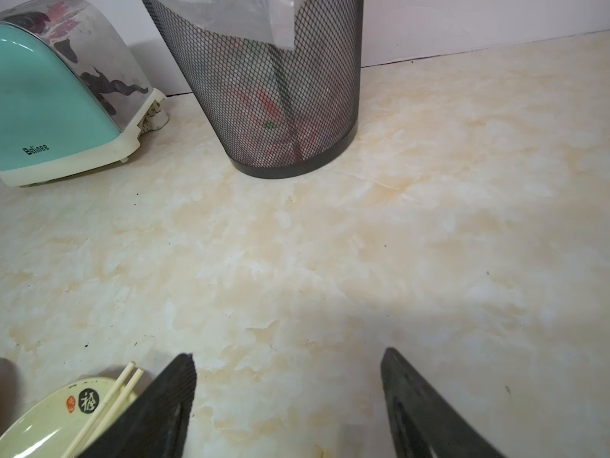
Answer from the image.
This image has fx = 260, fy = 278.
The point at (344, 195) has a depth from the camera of 11 inches.
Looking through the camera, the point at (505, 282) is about 8 inches away.
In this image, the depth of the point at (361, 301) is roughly 8 inches.
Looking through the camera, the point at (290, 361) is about 8 inches away.
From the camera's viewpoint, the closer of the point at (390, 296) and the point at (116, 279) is the point at (390, 296).
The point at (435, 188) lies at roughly 10 inches from the camera.
